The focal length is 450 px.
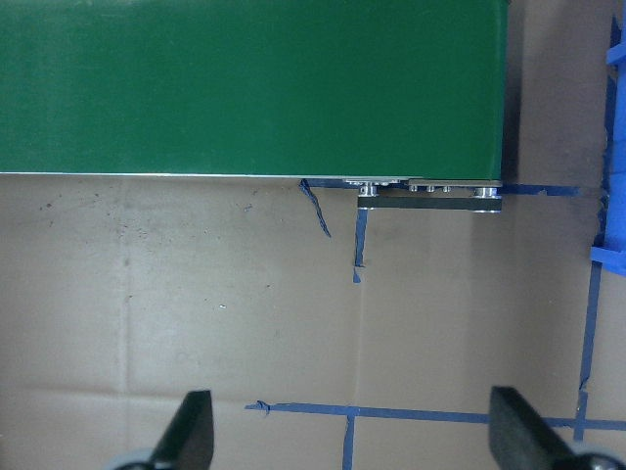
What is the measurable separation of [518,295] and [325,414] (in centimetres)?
23.7

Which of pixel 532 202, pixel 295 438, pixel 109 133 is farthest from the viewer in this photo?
pixel 295 438

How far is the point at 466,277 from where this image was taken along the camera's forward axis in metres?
0.464

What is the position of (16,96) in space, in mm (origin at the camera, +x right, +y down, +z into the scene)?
(-266, -123, 403)

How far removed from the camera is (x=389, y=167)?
389 millimetres

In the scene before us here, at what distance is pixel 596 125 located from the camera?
44.4cm

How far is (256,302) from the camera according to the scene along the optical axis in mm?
478

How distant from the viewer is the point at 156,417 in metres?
0.496

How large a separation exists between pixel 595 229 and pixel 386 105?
251mm

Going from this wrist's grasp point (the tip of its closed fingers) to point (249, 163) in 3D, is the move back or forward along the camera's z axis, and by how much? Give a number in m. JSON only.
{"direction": "forward", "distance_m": 0.235}

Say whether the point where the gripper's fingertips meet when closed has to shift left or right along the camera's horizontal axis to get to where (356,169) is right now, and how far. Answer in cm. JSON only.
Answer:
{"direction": "right", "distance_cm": 2.4}

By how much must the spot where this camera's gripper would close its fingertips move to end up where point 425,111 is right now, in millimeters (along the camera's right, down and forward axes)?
(82, -162, 225)

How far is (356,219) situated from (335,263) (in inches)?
1.99

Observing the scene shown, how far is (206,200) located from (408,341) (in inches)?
10.04

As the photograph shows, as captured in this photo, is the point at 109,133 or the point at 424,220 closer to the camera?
the point at 109,133

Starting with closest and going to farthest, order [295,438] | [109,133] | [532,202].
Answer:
[109,133] < [532,202] < [295,438]

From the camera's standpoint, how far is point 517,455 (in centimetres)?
12.5

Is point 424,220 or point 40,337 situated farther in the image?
point 40,337

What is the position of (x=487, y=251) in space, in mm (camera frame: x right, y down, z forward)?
(175, 16, 461)

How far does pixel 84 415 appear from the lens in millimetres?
500

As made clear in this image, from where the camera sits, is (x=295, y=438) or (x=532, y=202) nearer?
(x=532, y=202)

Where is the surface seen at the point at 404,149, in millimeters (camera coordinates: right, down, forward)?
(76, -73, 388)

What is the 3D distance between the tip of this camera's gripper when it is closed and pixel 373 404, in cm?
34.7

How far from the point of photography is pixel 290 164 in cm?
39.4

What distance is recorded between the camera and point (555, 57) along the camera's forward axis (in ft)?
1.444

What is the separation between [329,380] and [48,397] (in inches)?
12.25

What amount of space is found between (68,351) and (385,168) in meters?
0.390
